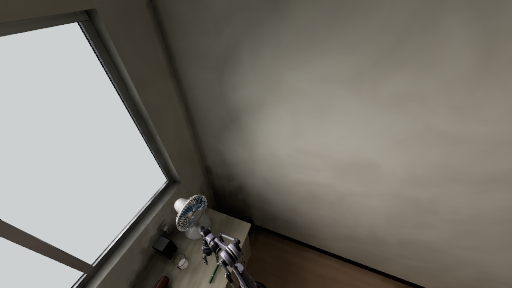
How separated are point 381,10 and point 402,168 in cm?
78.4

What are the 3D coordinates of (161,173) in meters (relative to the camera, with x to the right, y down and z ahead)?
(-0.701, 0.219, 1.397)

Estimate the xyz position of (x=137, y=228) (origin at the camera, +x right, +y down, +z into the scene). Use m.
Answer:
(-0.775, 0.553, 1.232)

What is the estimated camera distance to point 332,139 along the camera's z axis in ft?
3.484

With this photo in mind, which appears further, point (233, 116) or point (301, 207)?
point (301, 207)

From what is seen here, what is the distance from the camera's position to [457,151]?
0.859 metres

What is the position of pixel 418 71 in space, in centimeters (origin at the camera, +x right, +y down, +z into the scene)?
(62.5, -27.9, 72.4)

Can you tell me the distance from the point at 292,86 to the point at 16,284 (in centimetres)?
145.9

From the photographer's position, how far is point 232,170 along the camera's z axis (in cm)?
163.7

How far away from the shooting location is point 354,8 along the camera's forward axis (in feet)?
2.214

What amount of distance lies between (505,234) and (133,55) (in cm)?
219.5

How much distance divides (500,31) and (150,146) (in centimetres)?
161.7

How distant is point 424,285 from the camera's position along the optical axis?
1.696 metres

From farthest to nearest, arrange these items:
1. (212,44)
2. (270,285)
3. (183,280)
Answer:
(270,285)
(183,280)
(212,44)

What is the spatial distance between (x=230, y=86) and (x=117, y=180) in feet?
2.772

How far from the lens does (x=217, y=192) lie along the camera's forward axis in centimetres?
201.6

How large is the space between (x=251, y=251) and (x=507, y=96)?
2.135m

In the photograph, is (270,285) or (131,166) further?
(270,285)

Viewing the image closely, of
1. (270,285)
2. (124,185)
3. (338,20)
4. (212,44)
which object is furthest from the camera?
(270,285)

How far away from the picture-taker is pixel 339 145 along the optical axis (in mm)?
1070

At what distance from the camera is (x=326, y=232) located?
1.727 m

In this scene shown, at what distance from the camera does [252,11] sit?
79.9cm
